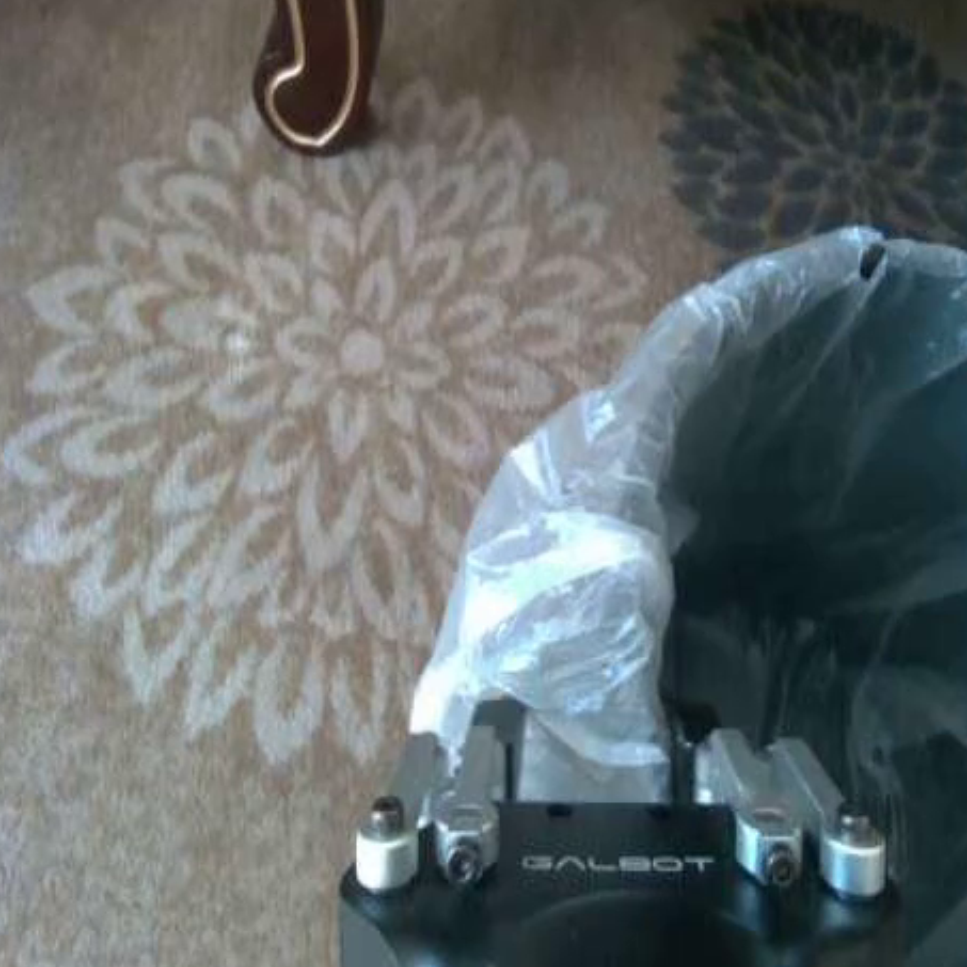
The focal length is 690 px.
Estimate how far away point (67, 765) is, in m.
0.413
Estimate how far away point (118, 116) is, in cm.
60.2
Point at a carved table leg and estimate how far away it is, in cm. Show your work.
Location: (316, 62)
Edge pixels: (262, 52), (374, 69)
Apparent size = sqrt((374 - 262)^2 + (69 - 52)^2) = 113 px
Physical size ≈ 9.3 cm
Depth = focal length * physical size / apparent size = 690 * 9.3 / 113 = 56.8 cm
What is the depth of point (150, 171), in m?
0.584
